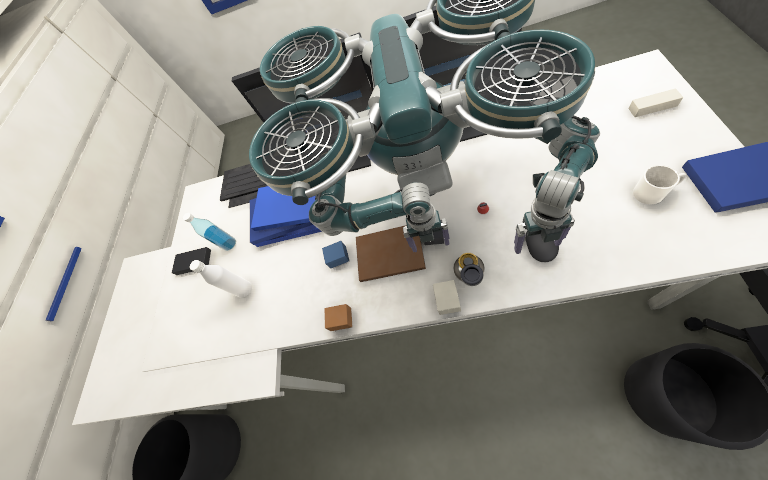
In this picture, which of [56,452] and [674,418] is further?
[56,452]

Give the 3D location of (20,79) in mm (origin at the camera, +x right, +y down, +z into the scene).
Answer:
(-1704, -752, 1507)

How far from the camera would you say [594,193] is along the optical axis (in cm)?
107.7

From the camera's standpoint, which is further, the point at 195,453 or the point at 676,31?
the point at 676,31

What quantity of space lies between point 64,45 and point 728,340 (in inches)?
140.46

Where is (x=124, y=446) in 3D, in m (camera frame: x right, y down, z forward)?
(-1.278, 1.017, 1.583)

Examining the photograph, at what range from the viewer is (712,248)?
36.03 inches

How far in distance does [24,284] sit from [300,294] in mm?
1208

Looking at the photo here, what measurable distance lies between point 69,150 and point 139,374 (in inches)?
49.02

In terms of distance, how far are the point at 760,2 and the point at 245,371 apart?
136.16 inches

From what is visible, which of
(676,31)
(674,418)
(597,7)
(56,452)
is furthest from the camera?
(597,7)

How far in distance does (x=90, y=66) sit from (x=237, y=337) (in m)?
1.894

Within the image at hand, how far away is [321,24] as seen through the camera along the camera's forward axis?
8.075 ft

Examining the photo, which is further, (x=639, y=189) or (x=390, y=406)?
(x=390, y=406)

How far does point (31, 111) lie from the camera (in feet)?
4.961

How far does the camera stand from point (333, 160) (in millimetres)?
681

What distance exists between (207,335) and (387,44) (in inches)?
45.94

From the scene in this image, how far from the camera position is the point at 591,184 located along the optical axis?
109.4 centimetres

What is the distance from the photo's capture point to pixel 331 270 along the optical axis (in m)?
1.209

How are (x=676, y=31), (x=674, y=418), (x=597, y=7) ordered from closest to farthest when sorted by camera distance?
(x=674, y=418), (x=676, y=31), (x=597, y=7)

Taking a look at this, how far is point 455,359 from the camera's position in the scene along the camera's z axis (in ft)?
5.443

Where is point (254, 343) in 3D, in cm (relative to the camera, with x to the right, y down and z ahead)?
(-46.6, 37.3, 115.7)

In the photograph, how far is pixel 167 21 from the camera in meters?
2.332
